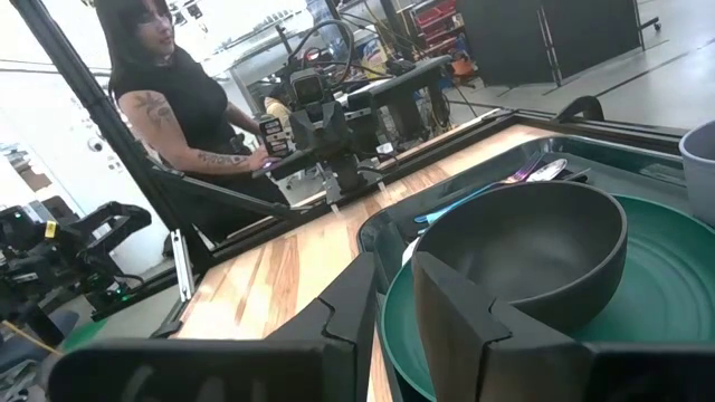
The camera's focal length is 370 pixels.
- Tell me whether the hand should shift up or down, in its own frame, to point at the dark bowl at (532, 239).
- Down
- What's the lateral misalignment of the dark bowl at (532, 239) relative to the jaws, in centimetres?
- 14.4 cm to the right
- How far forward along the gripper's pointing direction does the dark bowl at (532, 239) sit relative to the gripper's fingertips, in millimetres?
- Approximately 196 mm
